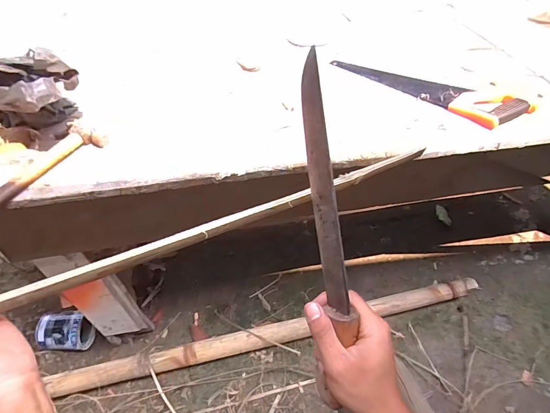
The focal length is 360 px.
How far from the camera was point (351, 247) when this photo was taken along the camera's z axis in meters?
1.33

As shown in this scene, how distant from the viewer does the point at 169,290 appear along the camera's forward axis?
124.8 cm

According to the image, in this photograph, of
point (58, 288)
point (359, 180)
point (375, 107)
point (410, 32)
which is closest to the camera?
point (58, 288)

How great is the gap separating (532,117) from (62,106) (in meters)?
0.90

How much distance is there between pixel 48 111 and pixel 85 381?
0.75 m

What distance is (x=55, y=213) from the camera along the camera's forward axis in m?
0.75

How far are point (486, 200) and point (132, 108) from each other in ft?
4.24

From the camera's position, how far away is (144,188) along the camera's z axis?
59.7cm

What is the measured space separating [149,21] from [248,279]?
0.88 m

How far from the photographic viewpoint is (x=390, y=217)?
1.33 meters

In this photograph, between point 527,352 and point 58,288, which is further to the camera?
point 527,352

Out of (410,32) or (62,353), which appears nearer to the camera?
(410,32)

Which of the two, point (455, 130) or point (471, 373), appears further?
point (471, 373)

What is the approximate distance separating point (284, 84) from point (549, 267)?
1.18 metres

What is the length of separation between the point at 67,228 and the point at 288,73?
1.848 feet

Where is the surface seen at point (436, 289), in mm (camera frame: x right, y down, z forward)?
(533, 273, 1157)

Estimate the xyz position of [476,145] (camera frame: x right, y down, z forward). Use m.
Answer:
(0.364, -0.110, 0.627)

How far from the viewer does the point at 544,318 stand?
1091mm

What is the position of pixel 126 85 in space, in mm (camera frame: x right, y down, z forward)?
(-321, -262, 814)

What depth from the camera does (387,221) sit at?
4.354 feet

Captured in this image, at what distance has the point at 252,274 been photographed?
131.6 cm

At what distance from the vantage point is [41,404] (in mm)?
268

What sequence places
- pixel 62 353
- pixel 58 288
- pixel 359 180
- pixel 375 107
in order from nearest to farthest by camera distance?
pixel 58 288
pixel 359 180
pixel 375 107
pixel 62 353
